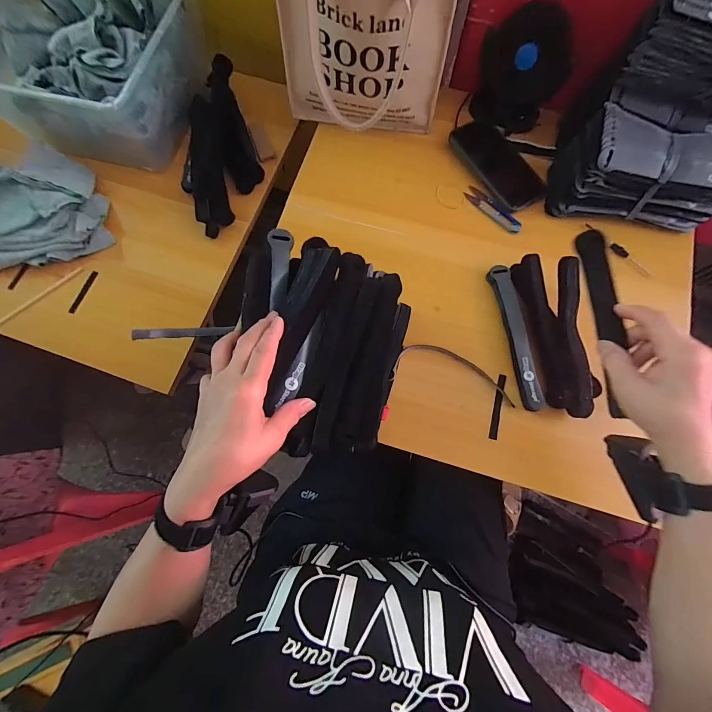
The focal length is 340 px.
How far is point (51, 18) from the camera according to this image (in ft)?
1.82

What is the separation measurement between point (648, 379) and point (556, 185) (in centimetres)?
33.7

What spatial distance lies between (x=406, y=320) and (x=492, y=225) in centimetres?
20.6

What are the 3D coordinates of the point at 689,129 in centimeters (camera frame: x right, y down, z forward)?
(44.8, -30.4, 45.7)

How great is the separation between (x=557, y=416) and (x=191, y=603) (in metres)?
0.45

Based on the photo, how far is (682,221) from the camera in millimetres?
482

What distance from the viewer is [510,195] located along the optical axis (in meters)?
0.64

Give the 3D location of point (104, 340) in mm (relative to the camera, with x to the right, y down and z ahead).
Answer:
(-456, -28, 619)

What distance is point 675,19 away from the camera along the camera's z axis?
36.6cm

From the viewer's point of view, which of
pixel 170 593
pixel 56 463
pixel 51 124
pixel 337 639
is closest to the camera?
pixel 337 639

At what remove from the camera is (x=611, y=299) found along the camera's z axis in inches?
13.96

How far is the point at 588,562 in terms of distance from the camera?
0.84 meters

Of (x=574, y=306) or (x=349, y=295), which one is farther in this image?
(x=574, y=306)

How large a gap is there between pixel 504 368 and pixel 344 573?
0.31 m

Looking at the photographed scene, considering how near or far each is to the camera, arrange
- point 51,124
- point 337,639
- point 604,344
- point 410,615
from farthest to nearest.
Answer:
1. point 51,124
2. point 604,344
3. point 410,615
4. point 337,639

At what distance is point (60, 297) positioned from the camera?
557 millimetres

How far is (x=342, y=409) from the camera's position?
14.24 inches

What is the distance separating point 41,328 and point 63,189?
0.762ft

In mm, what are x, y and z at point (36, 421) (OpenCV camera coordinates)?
(-703, 143, 750)

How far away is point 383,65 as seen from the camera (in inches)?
17.51

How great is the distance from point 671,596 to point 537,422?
192 millimetres

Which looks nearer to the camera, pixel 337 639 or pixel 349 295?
pixel 337 639

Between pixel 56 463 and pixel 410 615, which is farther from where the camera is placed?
pixel 56 463
